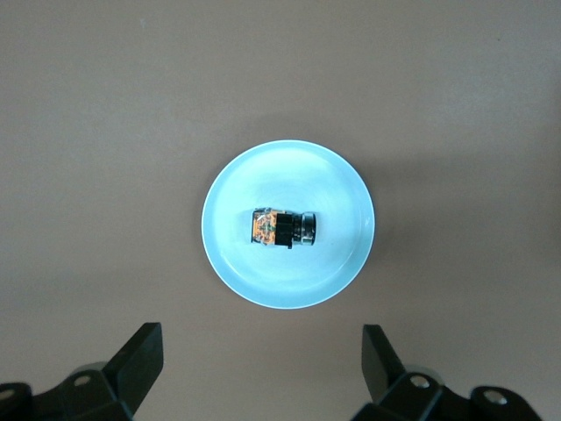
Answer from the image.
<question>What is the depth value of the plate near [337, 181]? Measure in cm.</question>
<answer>36.9</answer>
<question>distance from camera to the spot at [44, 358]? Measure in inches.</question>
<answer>16.0</answer>
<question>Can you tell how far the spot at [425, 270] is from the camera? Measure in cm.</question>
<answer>39.9</answer>
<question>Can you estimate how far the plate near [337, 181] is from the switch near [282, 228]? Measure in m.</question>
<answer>0.081</answer>
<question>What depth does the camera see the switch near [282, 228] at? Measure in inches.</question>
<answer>13.8</answer>
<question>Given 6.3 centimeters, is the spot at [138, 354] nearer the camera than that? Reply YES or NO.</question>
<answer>NO</answer>
